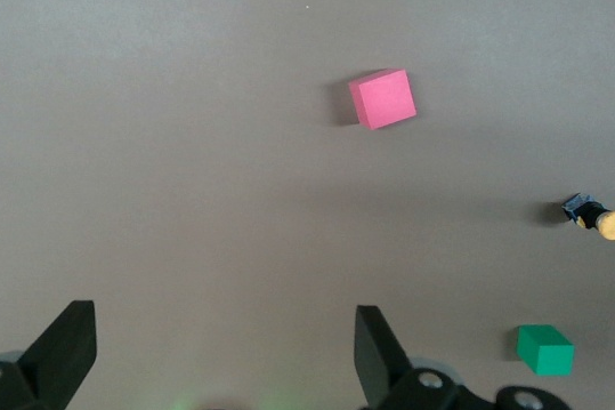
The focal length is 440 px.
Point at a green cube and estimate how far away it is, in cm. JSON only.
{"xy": [548, 352], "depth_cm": 62.7}
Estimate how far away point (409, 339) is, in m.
0.685
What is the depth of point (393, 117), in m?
0.549
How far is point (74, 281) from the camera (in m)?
0.670
